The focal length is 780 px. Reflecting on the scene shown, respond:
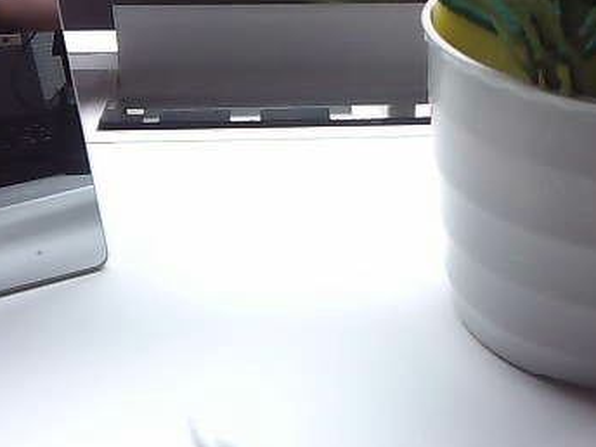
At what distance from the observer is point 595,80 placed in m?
0.24

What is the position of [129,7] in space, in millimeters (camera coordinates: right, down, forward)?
(-123, -158, 573)

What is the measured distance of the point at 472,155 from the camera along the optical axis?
28.0 cm

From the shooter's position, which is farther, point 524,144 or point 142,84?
point 142,84

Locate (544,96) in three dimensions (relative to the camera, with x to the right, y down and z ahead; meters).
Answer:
(0.076, -0.039, 0.239)

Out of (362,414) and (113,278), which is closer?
(362,414)

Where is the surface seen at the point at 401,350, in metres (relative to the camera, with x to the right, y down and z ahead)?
(0.045, 0.055, 0.342)

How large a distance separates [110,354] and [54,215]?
7.5cm

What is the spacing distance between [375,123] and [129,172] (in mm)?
174

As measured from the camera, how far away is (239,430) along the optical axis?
1.008ft

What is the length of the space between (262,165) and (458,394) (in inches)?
8.47

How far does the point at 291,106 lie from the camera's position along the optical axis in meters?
0.60

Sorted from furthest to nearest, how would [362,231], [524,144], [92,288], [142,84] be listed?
[142,84]
[362,231]
[92,288]
[524,144]

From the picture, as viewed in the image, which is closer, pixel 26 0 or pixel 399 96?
pixel 26 0

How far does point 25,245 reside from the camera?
37.4 centimetres

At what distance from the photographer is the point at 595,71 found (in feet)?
0.78

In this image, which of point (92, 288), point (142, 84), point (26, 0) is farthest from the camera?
point (142, 84)

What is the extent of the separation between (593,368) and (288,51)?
358 millimetres

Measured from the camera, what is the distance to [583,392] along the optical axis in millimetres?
319

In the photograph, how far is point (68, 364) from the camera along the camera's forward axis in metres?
0.34

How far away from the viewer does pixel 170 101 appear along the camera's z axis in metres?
0.60

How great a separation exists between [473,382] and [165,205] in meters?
0.21

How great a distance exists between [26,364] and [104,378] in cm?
3.6
